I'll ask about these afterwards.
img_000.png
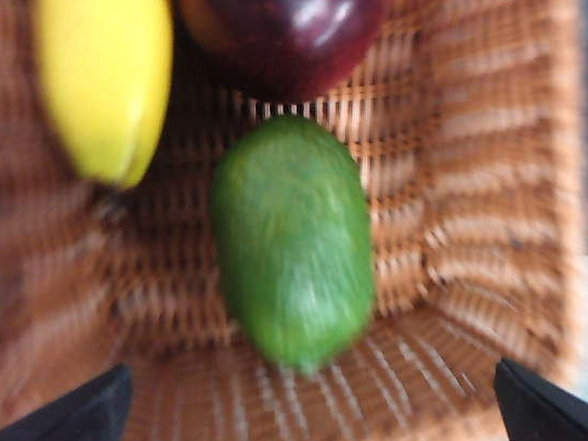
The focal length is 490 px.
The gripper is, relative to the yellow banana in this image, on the right.
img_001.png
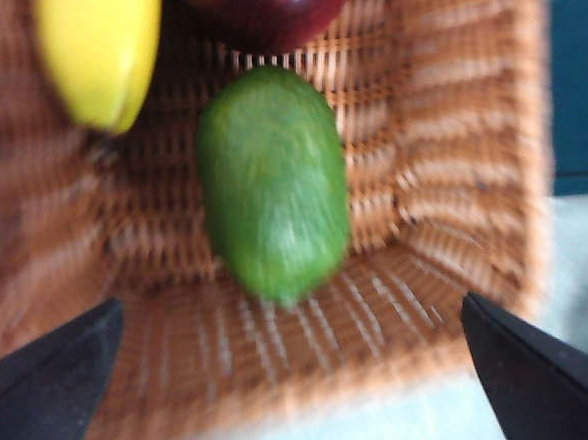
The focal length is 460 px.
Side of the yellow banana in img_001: left.
